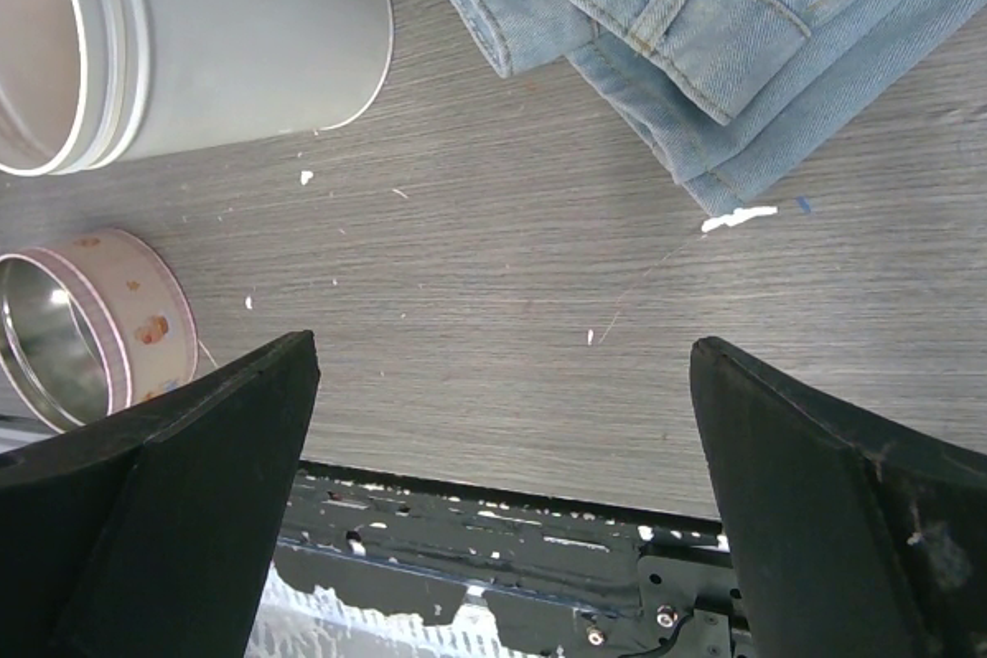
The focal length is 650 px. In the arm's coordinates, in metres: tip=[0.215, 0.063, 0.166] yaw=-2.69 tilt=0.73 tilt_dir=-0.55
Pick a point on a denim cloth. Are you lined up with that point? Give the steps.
Denim cloth: at (740, 5)
Where the gripper would land if it went straight down: (662, 222)
Error right in the image ≈ 0.030 m
Error up in the image ≈ 0.083 m
Image right, in the arm's axes = (cos(yaw), sin(yaw)) = (cos(-2.69), sin(-2.69)) = (-0.900, -0.436)
Image up, in the arm's axes = (-sin(yaw), cos(yaw)) = (0.436, -0.900)
Move = error right * image right + error up * image up = 0.030 * (-0.900, -0.436) + 0.083 * (0.436, -0.900) = (0.009, -0.088) m
New position = tip + move = (0.215, 0.063) + (0.009, -0.088) = (0.224, -0.025) m
Length of the move = sqrt(0.009^2 + (-0.088)^2) = 0.088 m
Lined up (within 0.02 m)? 0.088 >= 0.02, so no
